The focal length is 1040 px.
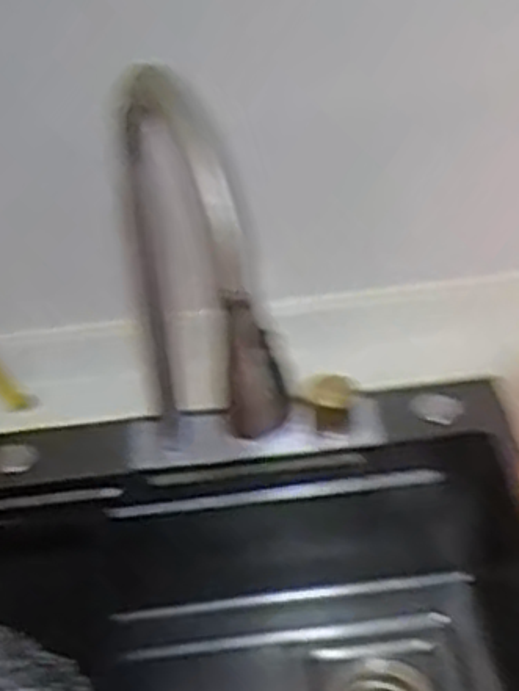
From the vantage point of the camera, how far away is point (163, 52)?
97.0cm

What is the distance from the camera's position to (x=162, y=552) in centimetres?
99.1

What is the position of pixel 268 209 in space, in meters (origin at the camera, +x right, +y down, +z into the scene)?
(0.010, -0.137, 1.083)

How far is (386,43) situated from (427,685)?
2.024 ft

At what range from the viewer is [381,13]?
1013 mm

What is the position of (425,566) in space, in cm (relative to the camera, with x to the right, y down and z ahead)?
(16.9, 22.4, 103.8)

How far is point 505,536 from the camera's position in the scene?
1.010 m

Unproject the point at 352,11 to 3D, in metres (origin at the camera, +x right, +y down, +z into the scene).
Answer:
(0.086, -0.308, 1.014)

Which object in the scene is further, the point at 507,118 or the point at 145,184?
the point at 507,118

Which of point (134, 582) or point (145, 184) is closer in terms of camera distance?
point (145, 184)

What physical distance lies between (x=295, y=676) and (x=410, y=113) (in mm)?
566

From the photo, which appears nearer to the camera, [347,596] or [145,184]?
[145,184]

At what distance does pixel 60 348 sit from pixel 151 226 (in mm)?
267

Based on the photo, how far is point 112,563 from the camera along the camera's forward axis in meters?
0.981

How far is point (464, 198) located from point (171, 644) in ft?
1.736

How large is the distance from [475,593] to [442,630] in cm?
5.3

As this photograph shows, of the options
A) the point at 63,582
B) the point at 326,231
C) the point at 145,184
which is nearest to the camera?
the point at 145,184

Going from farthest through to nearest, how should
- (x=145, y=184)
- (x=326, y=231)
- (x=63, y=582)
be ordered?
(x=326, y=231) → (x=63, y=582) → (x=145, y=184)

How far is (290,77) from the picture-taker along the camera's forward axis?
103.9 cm

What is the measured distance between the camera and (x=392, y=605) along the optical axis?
3.367ft

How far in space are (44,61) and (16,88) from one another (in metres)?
0.035

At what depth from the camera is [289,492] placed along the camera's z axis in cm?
98.1

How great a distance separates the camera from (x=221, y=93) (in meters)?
1.035
